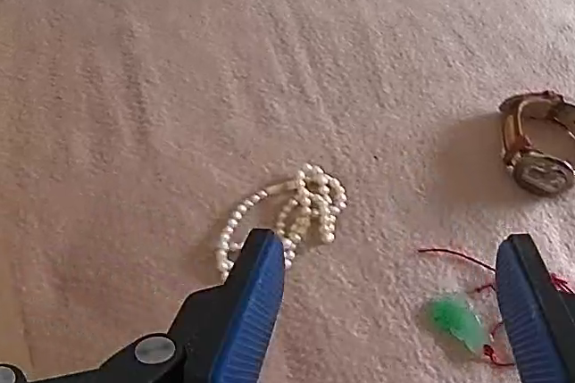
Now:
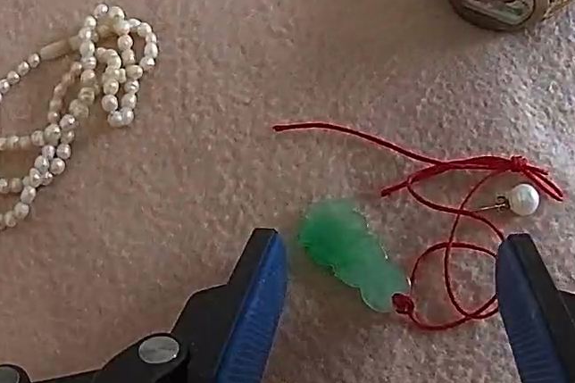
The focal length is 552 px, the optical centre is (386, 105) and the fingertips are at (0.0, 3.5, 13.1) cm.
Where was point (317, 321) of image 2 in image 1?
[441, 358]
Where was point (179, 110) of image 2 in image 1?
[361, 235]
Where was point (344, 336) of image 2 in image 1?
[454, 367]
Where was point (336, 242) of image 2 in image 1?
[452, 316]
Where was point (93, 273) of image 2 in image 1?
[313, 326]
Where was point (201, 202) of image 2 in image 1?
[378, 290]
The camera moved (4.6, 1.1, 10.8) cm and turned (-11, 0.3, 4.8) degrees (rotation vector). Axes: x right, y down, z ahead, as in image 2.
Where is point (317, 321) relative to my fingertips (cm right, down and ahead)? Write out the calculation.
In image 1: (441, 358)
Lens distortion: too large to triangulate
Depth: about 12.2 cm
Right of the camera: about -1.6 cm
Down from the camera: about 5.1 cm
From the fingertips = (right, down, depth) - fingertips = (-1.6, 5.1, 12.2) - (0.0, 3.5, 13.1) = (-1.6, 1.6, -0.9) cm
Is that point where the fingertips would close? maybe
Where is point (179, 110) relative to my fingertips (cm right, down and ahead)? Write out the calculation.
In image 1: (361, 235)
Lens distortion: small
Without the rotation = (361, 235) rotated by (11, -0.3, -4.8) degrees = (365, 129)
Shift in x = 365 - 179 = 186 px
Pixels from centre = 365 - 386 = -21 px
Depth = (focal length * move right - pixels from centre * move ahead) / shift = (552 * 4.6 - (-21) * 10.8) / 186 = (2539.2 - (-226.8)) / 186 = 2766 / 186 = 14.9 cm
Right of the camera: about -5.9 cm
Down from the camera: about 0.1 cm
From the fingertips = (right, down, depth) - fingertips = (-5.9, 0.1, 14.9) - (0.0, 3.5, 13.1) = (-5.9, -3.4, 1.8) cm
Is that point where the fingertips would close? no
